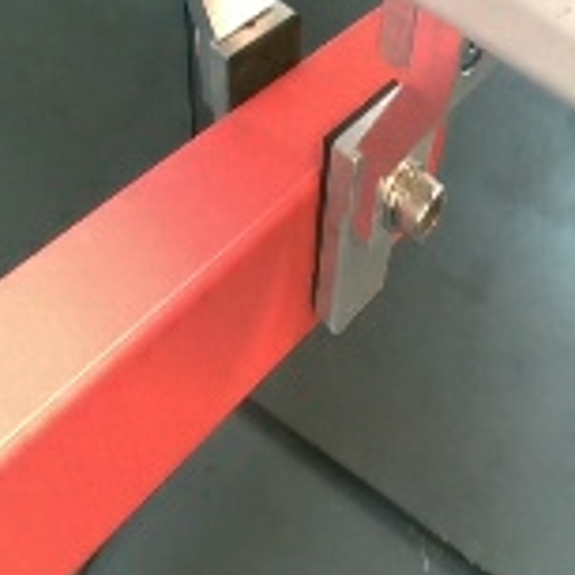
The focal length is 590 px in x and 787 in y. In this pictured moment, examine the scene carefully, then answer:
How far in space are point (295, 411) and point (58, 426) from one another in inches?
8.03

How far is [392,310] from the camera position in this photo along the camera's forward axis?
0.284 m

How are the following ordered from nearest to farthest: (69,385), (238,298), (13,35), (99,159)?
(69,385) → (238,298) → (13,35) → (99,159)

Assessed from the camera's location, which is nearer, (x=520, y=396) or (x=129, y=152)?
(x=520, y=396)

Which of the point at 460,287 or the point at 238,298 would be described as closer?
the point at 238,298

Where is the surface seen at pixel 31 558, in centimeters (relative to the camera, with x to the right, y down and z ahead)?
(-5.0, 4.0, 10.9)

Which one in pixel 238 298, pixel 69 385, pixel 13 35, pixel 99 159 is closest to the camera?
pixel 69 385

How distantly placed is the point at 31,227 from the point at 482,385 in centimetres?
20.9

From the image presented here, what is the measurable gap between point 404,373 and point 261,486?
8.3 centimetres

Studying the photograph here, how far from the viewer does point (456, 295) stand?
0.274 meters

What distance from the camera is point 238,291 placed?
12.7 centimetres

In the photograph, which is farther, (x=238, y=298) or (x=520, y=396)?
(x=520, y=396)

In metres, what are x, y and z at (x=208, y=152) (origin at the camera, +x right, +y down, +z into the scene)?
(-0.018, -0.023, 0.138)

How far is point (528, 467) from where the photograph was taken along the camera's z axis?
0.855 feet

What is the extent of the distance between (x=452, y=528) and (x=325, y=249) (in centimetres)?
17.1

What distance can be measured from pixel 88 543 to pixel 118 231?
0.050 m

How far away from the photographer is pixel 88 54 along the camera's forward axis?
285mm

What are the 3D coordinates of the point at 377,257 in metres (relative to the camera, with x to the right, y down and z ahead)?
(0.023, -0.005, 0.152)

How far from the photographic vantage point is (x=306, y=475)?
0.297 metres

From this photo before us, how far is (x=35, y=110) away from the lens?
0.869 ft

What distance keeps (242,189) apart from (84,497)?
0.195 feet

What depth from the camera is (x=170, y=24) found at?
0.319m

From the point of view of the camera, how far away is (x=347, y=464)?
11.36 inches
